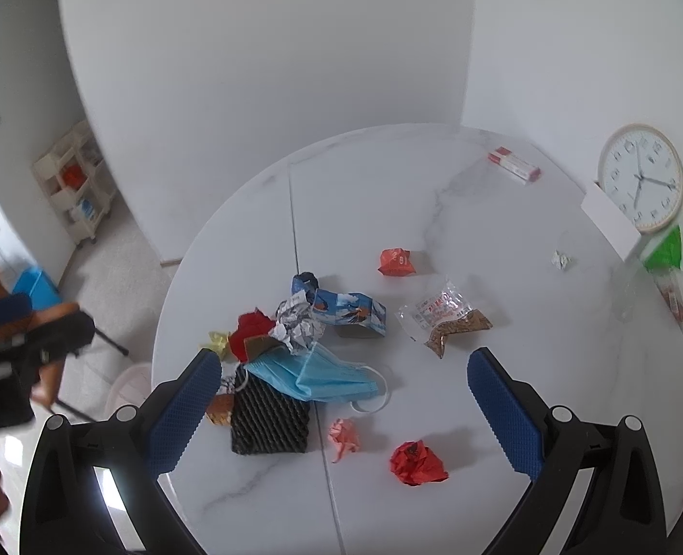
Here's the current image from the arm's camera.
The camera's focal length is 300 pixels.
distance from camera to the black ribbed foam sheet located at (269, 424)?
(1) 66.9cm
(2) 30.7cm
(2)
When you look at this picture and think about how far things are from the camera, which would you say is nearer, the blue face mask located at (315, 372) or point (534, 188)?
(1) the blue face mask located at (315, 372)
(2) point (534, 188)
(1)
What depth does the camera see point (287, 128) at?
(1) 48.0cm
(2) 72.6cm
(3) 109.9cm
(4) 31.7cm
(3)
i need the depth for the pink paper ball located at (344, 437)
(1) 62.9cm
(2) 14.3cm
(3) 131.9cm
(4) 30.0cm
(4)
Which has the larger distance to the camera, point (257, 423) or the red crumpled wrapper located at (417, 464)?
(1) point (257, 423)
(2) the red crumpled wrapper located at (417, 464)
(1)
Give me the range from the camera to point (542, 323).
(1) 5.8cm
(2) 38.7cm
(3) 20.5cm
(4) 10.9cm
(2)
